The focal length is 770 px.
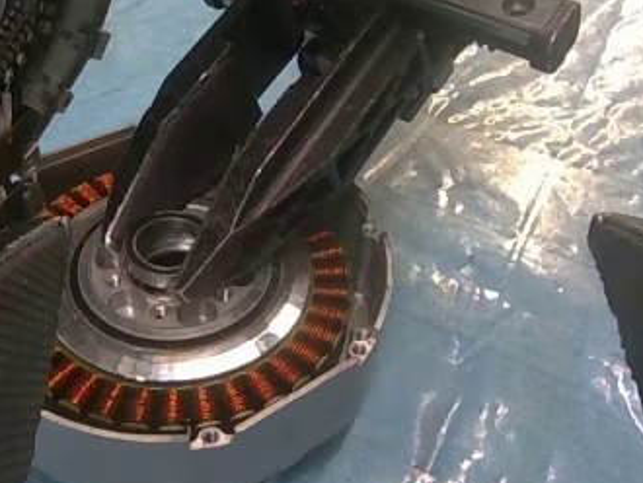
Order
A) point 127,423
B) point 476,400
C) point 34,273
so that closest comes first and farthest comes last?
point 34,273, point 127,423, point 476,400

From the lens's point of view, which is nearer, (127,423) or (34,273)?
(34,273)

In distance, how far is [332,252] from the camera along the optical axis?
173 mm

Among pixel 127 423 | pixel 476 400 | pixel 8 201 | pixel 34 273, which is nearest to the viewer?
pixel 34 273

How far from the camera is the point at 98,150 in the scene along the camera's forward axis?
18.7cm

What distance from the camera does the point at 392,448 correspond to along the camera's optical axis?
181 mm

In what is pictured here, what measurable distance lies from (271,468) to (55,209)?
0.078 m

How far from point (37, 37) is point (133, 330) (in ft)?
0.222

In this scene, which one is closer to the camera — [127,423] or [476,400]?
[127,423]

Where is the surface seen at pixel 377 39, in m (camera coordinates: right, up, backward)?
(0.012, 0.043, -0.162)

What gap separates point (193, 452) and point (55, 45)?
9.5cm

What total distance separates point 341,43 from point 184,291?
69 mm

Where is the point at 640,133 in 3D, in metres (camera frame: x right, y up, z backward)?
(0.111, 0.039, -0.278)

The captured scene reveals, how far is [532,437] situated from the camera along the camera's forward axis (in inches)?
7.37

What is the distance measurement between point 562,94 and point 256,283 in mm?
174

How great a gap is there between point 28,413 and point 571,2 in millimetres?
119

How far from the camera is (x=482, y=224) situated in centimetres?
23.6

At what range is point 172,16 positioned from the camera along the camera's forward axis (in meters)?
0.305

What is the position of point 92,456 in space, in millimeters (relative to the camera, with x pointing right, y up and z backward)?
(-42, -39, -141)

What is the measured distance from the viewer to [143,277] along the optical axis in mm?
161

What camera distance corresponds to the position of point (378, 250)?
0.565ft

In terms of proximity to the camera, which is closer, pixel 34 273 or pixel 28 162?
pixel 34 273

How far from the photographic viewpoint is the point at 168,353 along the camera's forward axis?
152 millimetres
